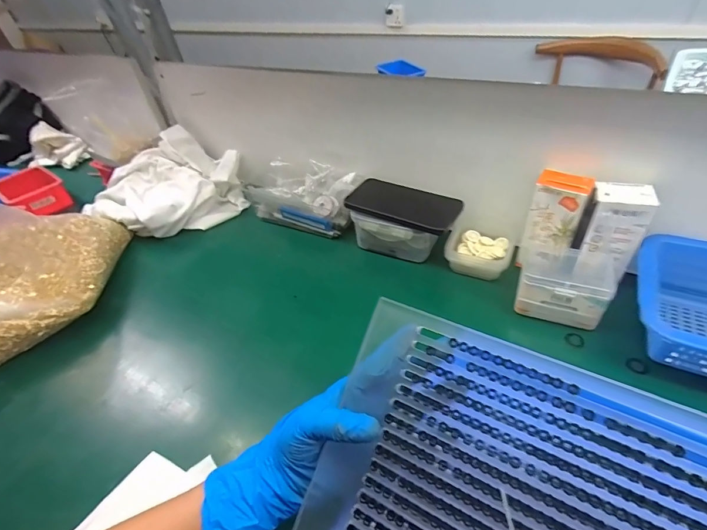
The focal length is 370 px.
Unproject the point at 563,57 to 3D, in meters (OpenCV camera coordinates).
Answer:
(0.887, -0.878, 1.565)

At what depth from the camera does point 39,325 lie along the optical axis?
1.561 feet

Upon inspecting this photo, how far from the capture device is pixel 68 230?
0.581 m

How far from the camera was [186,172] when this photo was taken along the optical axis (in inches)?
26.91

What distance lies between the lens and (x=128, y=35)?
69.8 centimetres

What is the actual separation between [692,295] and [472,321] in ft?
0.793

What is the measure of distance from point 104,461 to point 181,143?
1.795ft

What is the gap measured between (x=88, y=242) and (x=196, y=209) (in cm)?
16.6

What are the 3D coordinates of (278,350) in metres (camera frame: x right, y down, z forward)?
(-0.130, 0.149, 0.653)

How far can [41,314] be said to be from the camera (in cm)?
49.2

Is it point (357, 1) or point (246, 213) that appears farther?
point (357, 1)

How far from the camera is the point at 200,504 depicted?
10.91 inches

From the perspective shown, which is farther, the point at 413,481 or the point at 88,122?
the point at 88,122

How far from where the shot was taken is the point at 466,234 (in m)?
0.536

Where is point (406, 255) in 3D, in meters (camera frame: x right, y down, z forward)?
(0.078, -0.014, 0.548)

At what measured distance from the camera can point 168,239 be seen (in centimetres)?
65.4

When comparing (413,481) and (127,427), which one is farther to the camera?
(127,427)

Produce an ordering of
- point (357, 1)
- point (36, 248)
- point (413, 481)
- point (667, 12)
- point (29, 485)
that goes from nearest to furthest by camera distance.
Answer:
point (413, 481), point (29, 485), point (36, 248), point (667, 12), point (357, 1)

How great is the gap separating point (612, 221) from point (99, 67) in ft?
2.816

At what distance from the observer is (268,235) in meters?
0.645

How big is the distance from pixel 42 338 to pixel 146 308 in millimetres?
124

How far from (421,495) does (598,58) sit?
187.0cm

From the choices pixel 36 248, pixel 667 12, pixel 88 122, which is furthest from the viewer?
pixel 667 12
